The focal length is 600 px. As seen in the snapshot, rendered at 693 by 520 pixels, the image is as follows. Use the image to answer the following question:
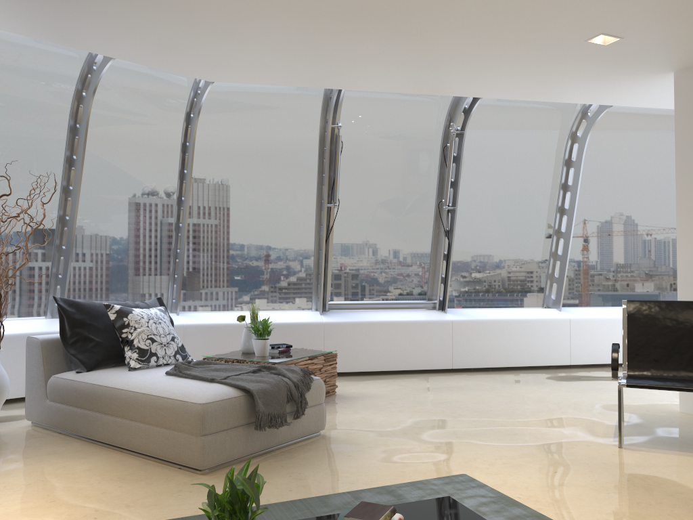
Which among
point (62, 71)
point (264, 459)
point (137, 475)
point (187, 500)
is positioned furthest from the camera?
point (62, 71)

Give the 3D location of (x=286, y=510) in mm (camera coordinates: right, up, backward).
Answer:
(-290, -1213, -2910)

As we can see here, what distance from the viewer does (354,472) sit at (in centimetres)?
351

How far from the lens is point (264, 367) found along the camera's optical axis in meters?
4.25

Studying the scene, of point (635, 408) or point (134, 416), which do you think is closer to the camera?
point (134, 416)

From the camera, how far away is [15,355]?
17.7 feet

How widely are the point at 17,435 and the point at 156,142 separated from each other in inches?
128

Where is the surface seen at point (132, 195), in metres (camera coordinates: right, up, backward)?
(-2.26, 0.68, -6.33)

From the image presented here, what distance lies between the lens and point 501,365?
723 cm

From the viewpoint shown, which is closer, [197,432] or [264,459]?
[197,432]

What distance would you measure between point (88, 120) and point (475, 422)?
4342mm

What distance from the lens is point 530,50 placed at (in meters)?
4.67

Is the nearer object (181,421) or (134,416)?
(181,421)

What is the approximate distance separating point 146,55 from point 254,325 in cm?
245

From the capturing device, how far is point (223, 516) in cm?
181

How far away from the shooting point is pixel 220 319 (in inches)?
265

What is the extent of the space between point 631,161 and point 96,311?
6504 millimetres

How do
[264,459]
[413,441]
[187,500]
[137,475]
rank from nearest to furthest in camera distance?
[187,500]
[137,475]
[264,459]
[413,441]

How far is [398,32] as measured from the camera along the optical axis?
4.32 metres

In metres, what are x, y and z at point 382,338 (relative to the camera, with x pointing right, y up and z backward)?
(0.42, -0.91, -6.96)

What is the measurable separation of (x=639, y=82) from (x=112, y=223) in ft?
17.4

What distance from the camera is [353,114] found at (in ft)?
22.1

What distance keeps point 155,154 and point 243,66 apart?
1855 millimetres
